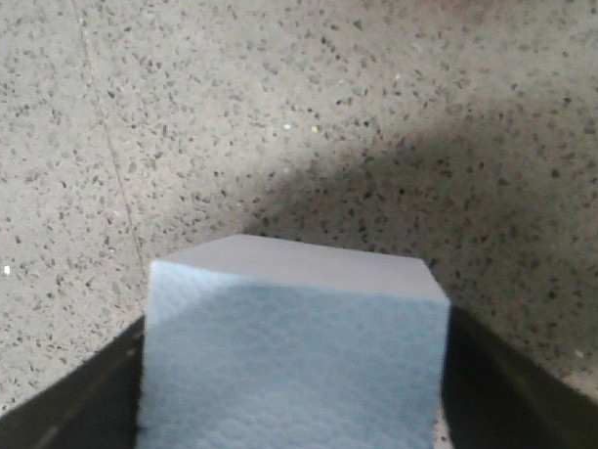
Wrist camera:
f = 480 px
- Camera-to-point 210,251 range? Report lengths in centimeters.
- 11.7 cm
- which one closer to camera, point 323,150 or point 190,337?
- point 190,337
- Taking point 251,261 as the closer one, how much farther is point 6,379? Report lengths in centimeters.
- 6.6 cm
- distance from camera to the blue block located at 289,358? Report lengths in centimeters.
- 9.4 cm
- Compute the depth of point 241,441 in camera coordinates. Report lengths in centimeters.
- 9.6 cm
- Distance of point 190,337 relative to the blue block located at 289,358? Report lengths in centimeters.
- 2.0 cm
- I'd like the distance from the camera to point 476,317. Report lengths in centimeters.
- 14.7 cm
